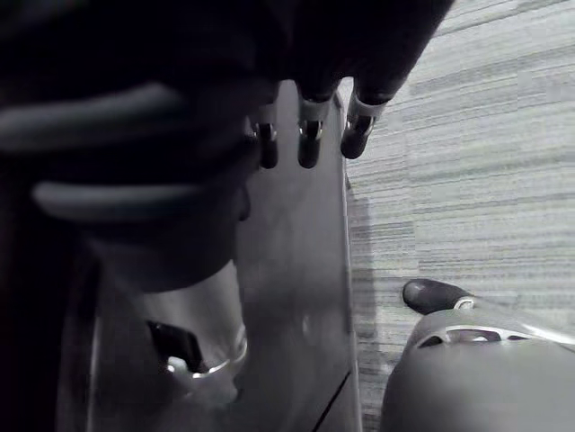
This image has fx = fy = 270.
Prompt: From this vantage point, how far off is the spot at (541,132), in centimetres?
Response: 51.8 centimetres.

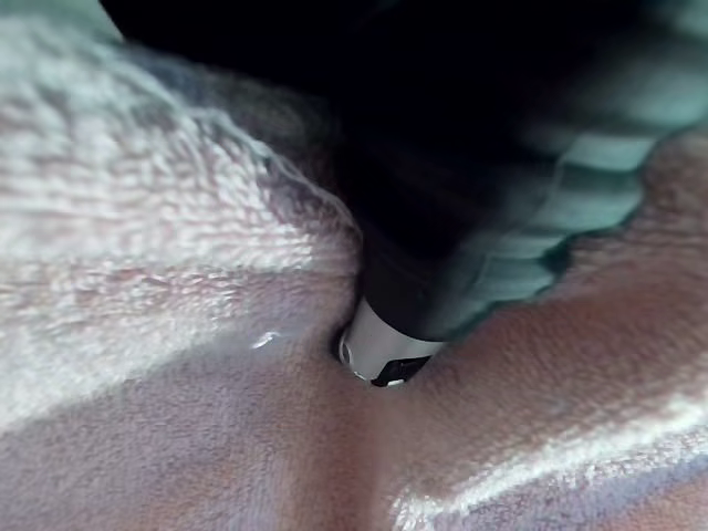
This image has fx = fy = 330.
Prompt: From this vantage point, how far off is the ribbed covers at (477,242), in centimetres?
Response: 7.0 centimetres.

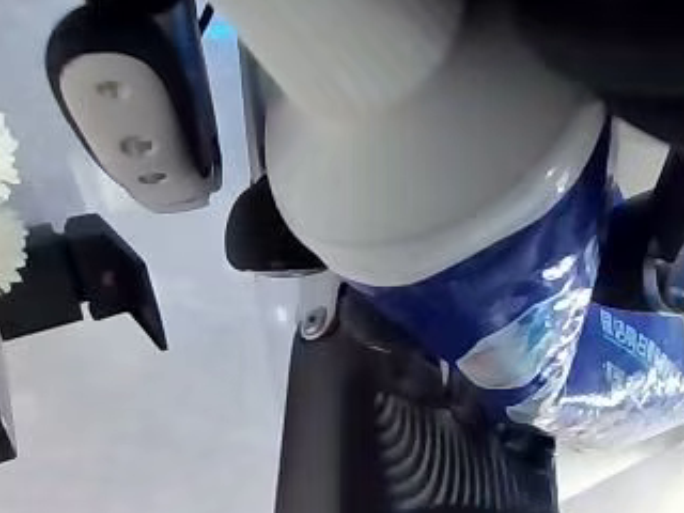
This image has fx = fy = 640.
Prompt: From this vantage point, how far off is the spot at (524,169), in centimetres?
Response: 6.5 centimetres.

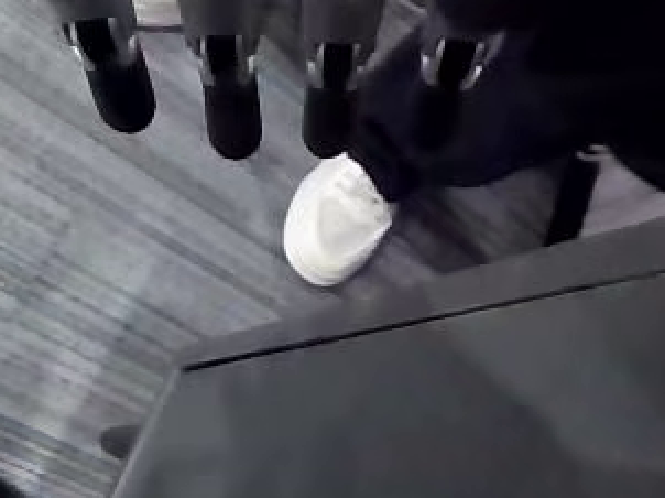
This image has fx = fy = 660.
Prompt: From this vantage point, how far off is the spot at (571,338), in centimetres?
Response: 16.6 centimetres.

